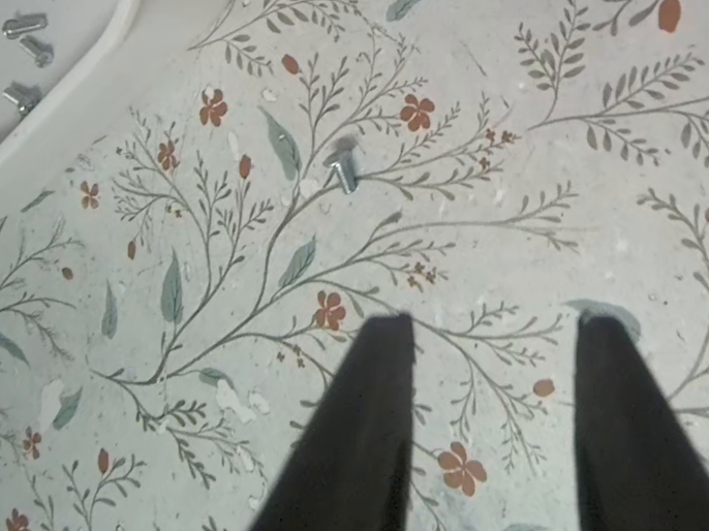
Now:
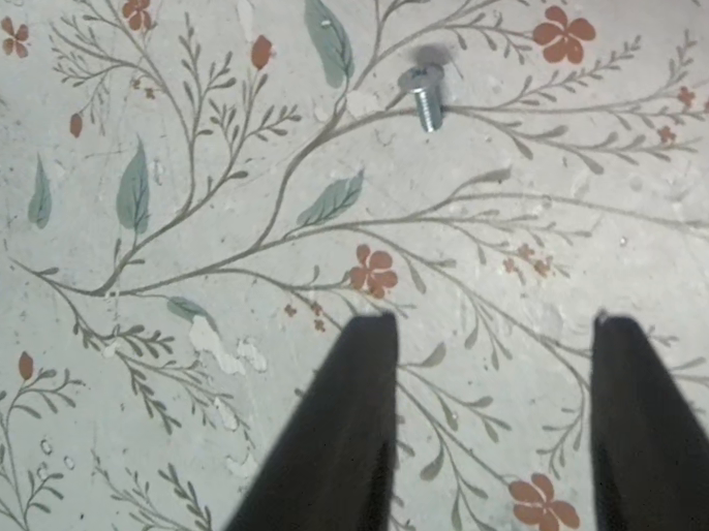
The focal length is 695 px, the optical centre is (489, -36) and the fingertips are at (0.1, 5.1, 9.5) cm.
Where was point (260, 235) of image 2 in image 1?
[256, 302]
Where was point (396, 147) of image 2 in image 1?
[333, 213]
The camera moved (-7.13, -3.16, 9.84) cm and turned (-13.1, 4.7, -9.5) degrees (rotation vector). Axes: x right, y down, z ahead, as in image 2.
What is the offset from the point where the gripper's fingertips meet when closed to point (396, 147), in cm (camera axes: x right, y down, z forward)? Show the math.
In image 1: (333, 213)
Lens distortion: small
With the camera's turn undone = (333, 213) rotated by (13.1, -4.7, 9.5) degrees = (256, 16)
Disparity in x = 256 - 396 = -140 px
Pixels from centre = 256 - 489 = -233 px
Depth = (focal length * move right - pixels from centre * move ahead) / disparity = (695 * (-7.13) - (-233) * 9.84) / (-140) = (-4955.35 - (-2292.72)) / (-140) = -2662.63 / (-140) = 19.0 cm
Right of the camera ~ -2.6 cm
Down from the camera ~ 4.7 cm
Offset = (right, down, depth) - fingertips = (-2.6, 4.7, 19.0) - (0.1, 5.1, 9.5) = (-2.7, -0.4, 9.5) cm
Between the fingers? no
